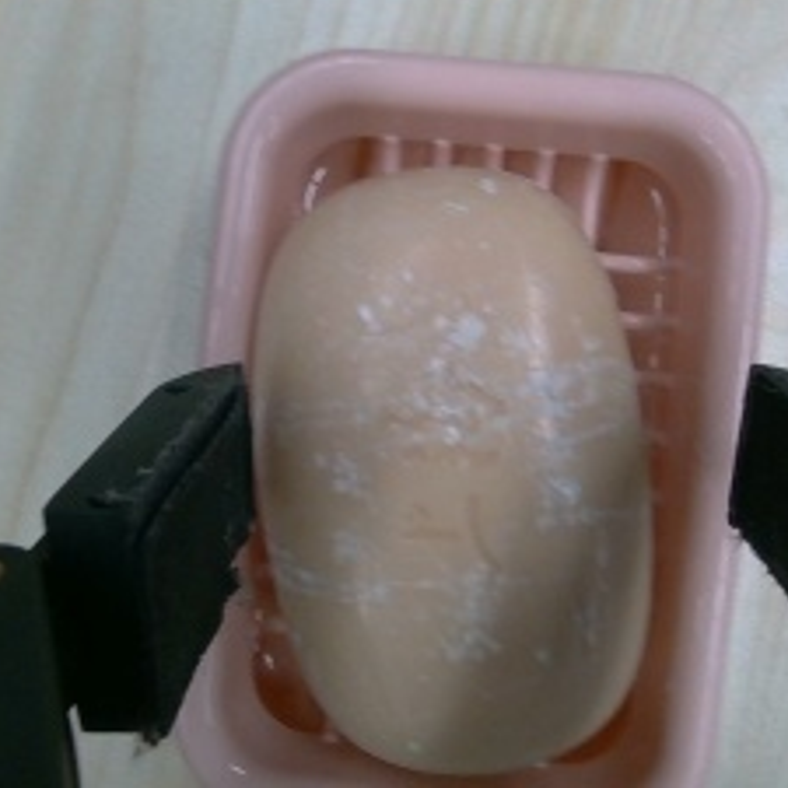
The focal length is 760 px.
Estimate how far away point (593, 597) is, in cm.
10.6
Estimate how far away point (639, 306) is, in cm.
12.7
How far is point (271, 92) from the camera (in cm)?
12.1
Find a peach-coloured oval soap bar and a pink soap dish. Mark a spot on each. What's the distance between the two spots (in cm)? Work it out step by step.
Peach-coloured oval soap bar: at (450, 429), depth ≈ 10.3 cm
Pink soap dish: at (621, 138), depth ≈ 12.1 cm
Difference in the image plane ≈ 5.3 cm
Depth difference = 12.1 - 10.3 = 1.8 cm
Distance = √(difference in the image plane² + depth difference²) = √(5.3² + 1.8²) = 5.6 cm
